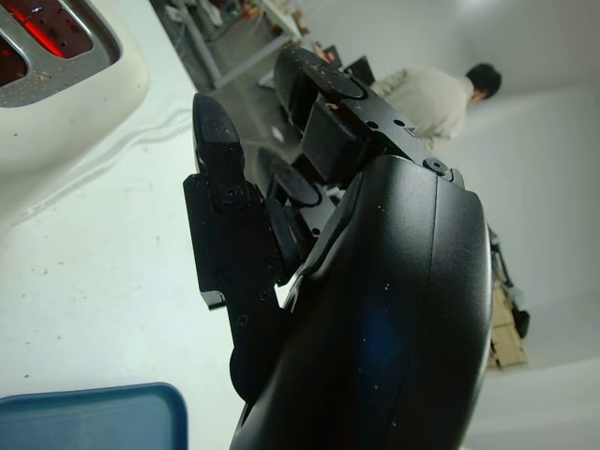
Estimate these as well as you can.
**Is a toaster in the frame? Return a boolean.**
true

**Is point (571, 346) nearer the camera than point (194, 46), or is it the reverse? Answer in a sentence.**
Point (194, 46) is nearer the lens.

**So how far is point (558, 397) from point (514, 109)? Answer in a sentence.**
I get 3.20 m.

